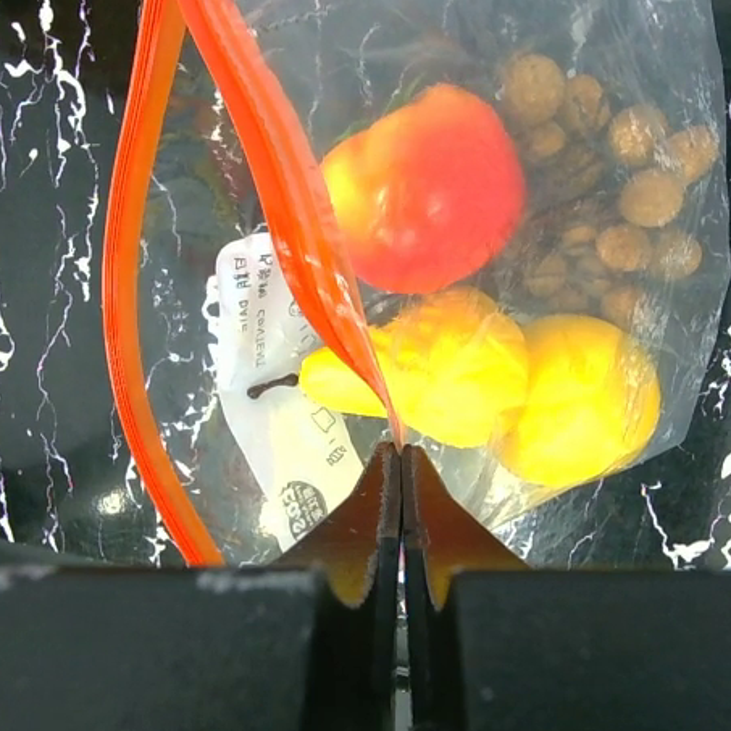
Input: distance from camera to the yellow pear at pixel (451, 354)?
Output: 0.249 m
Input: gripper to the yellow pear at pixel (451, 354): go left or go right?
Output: Right
